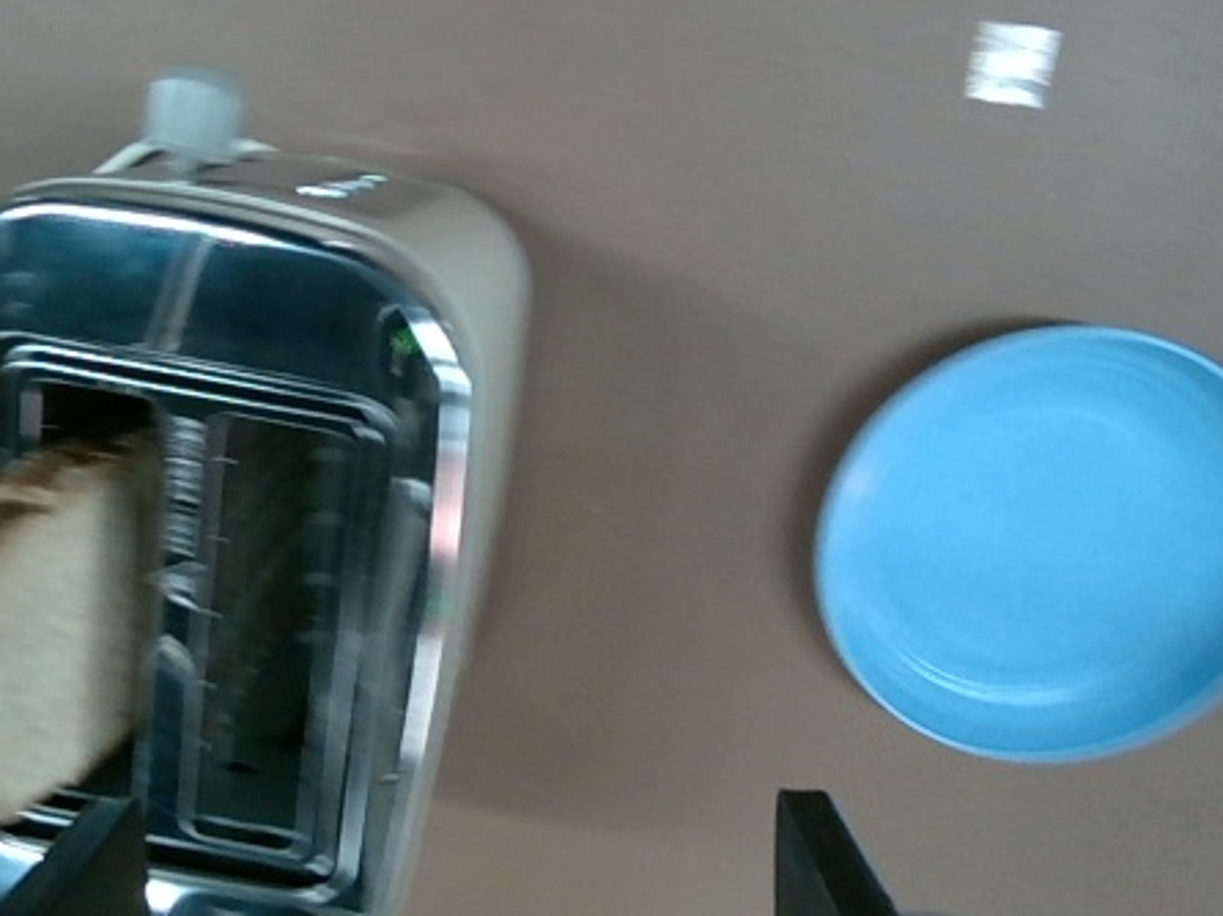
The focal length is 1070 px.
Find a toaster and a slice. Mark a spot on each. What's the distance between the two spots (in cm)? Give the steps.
Toaster: pixel (311, 322), depth ≈ 27.5 cm
Slice: pixel (17, 612), depth ≈ 27.3 cm
Difference across the image ≈ 10.7 cm
Depth difference = 27.5 - 27.3 = 0.2 cm
Straight-line distance = √(difference across the image² + depth difference²) = √(10.7² + 0.2²) = 10.7 cm
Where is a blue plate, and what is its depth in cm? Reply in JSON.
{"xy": [1059, 558], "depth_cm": 46.4}
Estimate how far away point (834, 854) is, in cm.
12.8
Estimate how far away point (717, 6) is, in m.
0.415
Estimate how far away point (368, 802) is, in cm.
32.5
